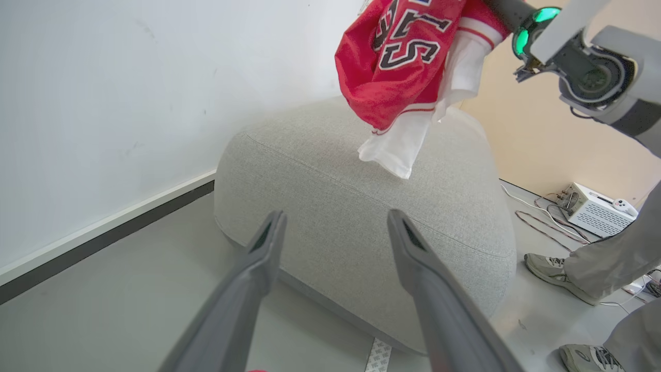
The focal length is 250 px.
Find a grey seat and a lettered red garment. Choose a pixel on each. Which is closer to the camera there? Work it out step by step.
Grey seat: at (309, 170), depth ≈ 41.7 cm
Lettered red garment: at (392, 56), depth ≈ 25.6 cm
Compare the depths: 25.6 < 41.7
Closer to the camera: lettered red garment
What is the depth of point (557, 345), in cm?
66.4
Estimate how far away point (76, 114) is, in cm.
39.6
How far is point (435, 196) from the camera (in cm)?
40.6
